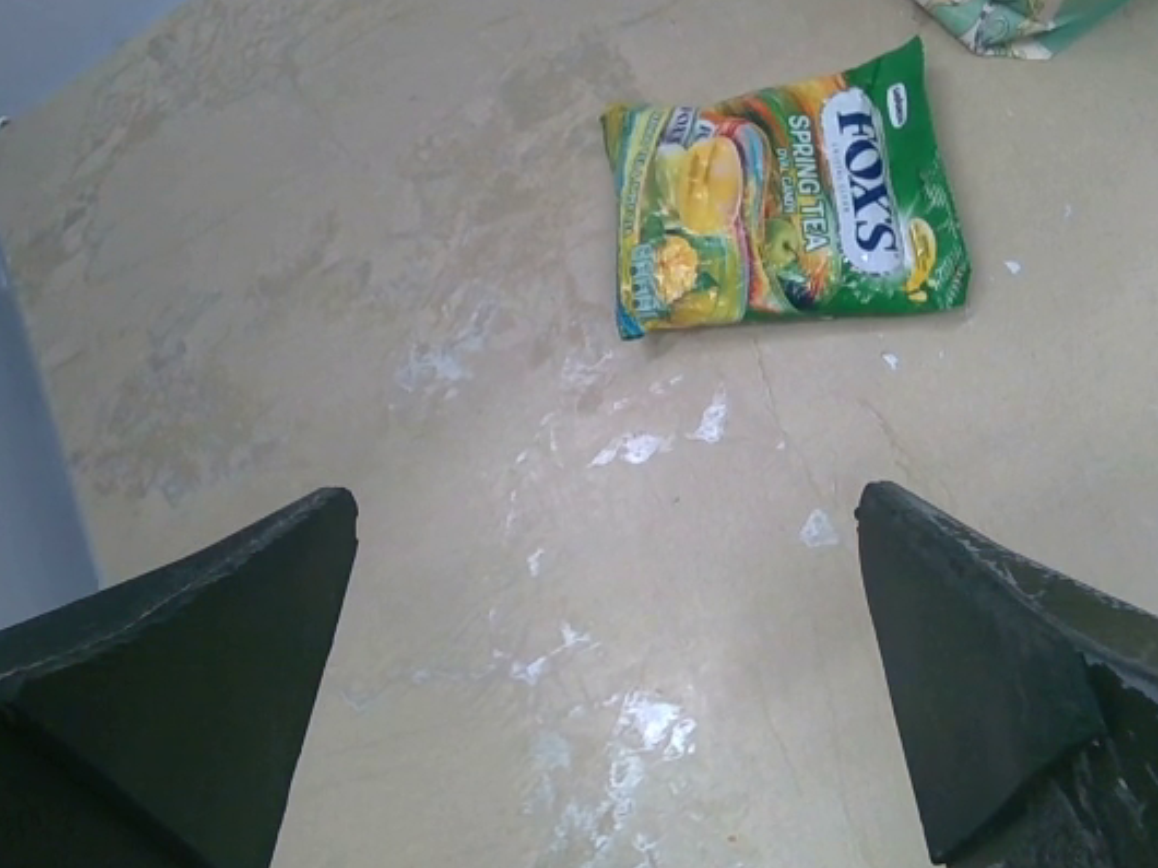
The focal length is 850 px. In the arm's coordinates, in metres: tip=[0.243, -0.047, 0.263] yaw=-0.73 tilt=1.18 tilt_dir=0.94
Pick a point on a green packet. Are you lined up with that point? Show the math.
Green packet: at (794, 200)
Spot straight below the gripper: (764, 595)
Offset right in the image ≈ 0.026 m
Offset up in the image ≈ 0.173 m
Image right, in the arm's axes = (cos(yaw), sin(yaw)) = (cos(-0.73), sin(-0.73)) = (0.745, -0.667)
Image up, in the arm's axes = (-sin(yaw), cos(yaw)) = (0.667, 0.745)
Move = offset right × image right + offset up × image up = 0.026 × (0.745, -0.667) + 0.173 × (0.667, 0.745) = (0.135, 0.112) m
New position = tip + move = (0.243, -0.047) + (0.135, 0.112) = (0.378, 0.065) m
Length of the move = √(0.135² + 0.112²) = 0.175 m
Lined up (within 0.02 m)? 0.175 ≥ 0.02, so no
